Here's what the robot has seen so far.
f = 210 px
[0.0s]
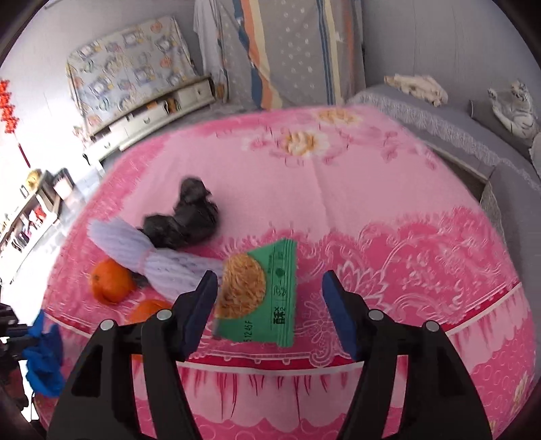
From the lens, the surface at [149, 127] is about 202.8 centimetres away.
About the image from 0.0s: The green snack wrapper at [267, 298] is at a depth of 12.1 centimetres.
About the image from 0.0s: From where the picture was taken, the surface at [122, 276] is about 16.4 centimetres away.
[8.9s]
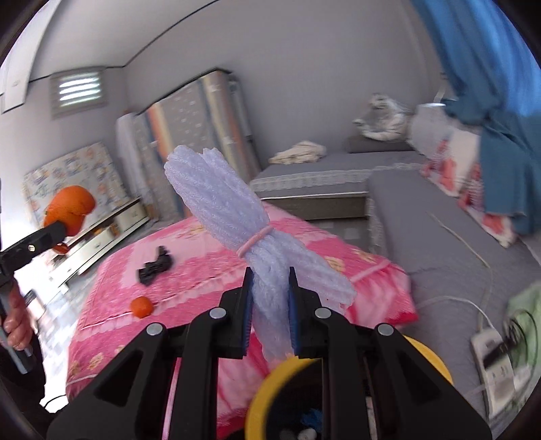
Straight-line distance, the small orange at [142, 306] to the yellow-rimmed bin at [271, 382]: 30.7 centimetres.
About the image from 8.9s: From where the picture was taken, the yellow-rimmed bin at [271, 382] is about 22.5 centimetres away.
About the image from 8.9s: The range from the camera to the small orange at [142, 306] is 35.6 centimetres.
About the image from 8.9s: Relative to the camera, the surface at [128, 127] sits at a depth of 237.2 centimetres.
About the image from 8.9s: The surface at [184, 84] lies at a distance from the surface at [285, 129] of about 131.0 centimetres.
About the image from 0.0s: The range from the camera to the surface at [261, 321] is 11.4 centimetres.
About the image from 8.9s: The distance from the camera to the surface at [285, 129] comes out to 226.3 centimetres.
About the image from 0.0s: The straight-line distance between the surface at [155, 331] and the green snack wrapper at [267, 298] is 7.3 centimetres.
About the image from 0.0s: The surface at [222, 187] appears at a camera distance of 26.8 centimetres.
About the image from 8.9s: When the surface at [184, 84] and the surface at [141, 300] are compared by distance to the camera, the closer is the surface at [141, 300].
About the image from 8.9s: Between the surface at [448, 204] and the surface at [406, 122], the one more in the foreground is the surface at [448, 204].
